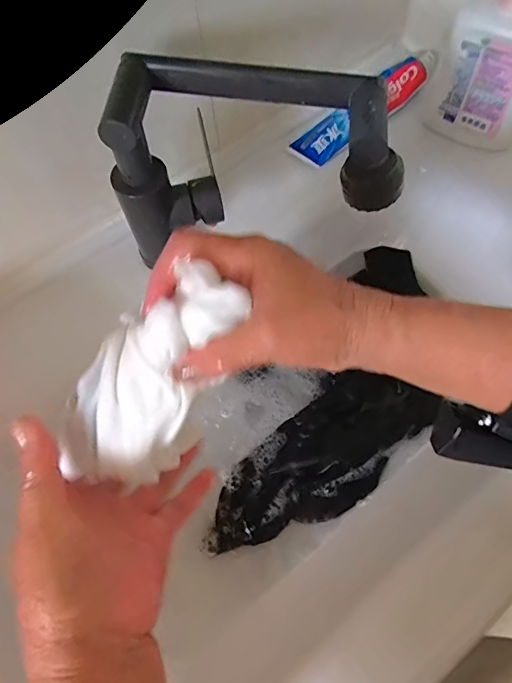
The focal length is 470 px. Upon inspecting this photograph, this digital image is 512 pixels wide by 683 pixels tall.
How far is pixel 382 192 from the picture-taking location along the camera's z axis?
1.204 ft

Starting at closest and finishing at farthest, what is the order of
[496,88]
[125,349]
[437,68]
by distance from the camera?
1. [125,349]
2. [496,88]
3. [437,68]

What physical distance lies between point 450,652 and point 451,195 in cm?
44.9

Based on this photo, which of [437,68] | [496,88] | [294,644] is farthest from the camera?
[437,68]

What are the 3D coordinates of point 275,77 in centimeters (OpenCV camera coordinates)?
(1.5, -19.9, 35.6)

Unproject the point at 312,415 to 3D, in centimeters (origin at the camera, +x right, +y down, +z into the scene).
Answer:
(5.8, 7.7, 48.8)

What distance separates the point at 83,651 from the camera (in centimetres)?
22.0

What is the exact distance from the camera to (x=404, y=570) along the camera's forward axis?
0.443 meters

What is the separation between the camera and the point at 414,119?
1.893 feet

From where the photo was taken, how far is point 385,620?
43.0 centimetres

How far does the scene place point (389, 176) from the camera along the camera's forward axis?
1.169 ft

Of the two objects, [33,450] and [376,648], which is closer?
[33,450]

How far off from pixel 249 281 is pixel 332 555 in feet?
1.067

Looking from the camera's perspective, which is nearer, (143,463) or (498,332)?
(498,332)

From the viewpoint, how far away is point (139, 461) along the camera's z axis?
0.274 metres

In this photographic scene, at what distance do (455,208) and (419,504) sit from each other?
1.044 feet

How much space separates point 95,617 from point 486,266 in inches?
19.55

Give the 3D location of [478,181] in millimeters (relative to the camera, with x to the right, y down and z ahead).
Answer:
(241, -174, 511)

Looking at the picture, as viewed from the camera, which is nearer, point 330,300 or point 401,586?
point 330,300

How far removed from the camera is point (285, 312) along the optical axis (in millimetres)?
231

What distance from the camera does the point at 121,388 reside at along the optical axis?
259mm

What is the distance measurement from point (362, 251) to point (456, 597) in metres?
0.386

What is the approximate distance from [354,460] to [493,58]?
1.349ft
